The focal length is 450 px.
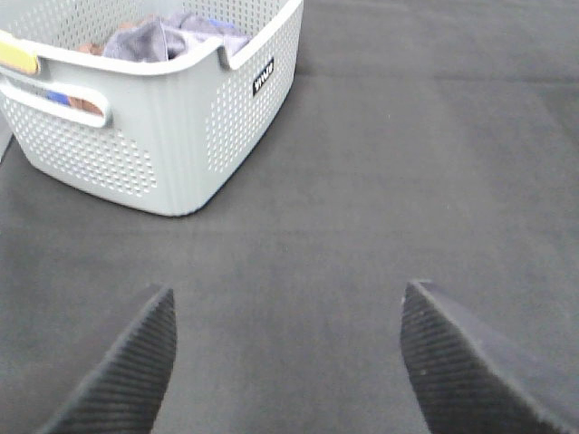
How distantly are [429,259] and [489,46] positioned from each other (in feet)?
1.728

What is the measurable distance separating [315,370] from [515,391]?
1.128ft

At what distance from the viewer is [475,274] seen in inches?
18.77

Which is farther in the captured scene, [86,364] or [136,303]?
[136,303]

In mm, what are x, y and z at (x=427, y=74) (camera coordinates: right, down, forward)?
(226, -234, 729)

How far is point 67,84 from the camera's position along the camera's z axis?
1.207 ft

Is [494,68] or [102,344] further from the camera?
[494,68]

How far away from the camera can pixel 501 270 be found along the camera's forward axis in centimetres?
48.2

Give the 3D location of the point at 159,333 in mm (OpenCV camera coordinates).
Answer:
(-30, 27, 106)

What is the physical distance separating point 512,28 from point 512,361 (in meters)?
0.960

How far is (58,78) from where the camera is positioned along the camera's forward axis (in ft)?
1.198

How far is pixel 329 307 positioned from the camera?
0.438 m

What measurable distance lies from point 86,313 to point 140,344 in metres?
0.360

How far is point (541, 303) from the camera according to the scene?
0.460m

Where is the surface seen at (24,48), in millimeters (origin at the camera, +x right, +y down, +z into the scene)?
(-208, -132, 347)

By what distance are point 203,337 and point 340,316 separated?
12.9 cm

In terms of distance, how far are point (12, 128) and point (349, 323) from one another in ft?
1.304

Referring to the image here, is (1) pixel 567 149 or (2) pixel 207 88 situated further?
(1) pixel 567 149

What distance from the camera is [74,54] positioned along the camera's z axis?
1.126 feet

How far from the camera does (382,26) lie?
0.832m

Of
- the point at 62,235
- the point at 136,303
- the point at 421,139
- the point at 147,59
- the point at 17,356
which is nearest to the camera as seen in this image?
the point at 136,303

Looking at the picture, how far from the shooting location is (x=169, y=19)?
623 millimetres

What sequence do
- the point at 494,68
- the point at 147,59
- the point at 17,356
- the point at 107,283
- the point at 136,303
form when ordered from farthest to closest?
the point at 494,68 → the point at 147,59 → the point at 107,283 → the point at 17,356 → the point at 136,303
